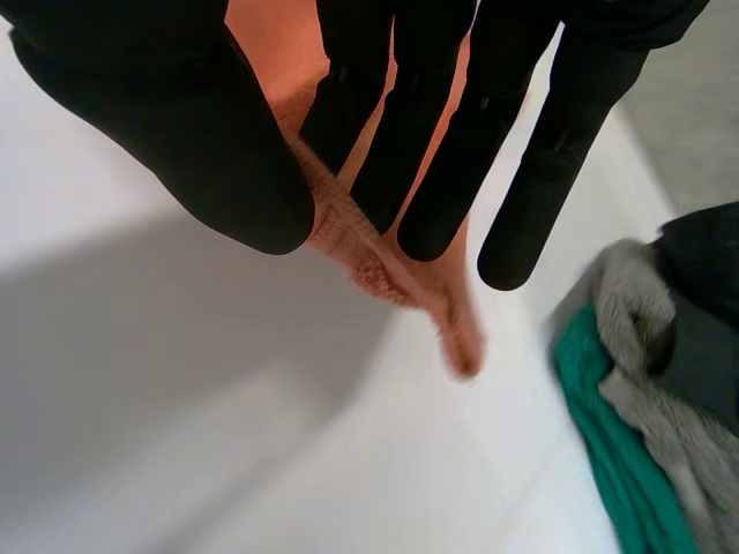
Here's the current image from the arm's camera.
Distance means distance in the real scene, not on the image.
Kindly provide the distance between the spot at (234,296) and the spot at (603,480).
28.3 cm
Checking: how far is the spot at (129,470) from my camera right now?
17.7 cm
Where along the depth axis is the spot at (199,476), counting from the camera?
18.9 cm
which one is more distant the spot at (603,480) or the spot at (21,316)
The spot at (603,480)
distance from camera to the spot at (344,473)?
22.4 cm
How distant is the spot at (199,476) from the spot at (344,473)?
7.0 cm
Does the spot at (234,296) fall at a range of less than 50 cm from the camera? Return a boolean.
True
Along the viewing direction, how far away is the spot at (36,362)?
16.9 cm
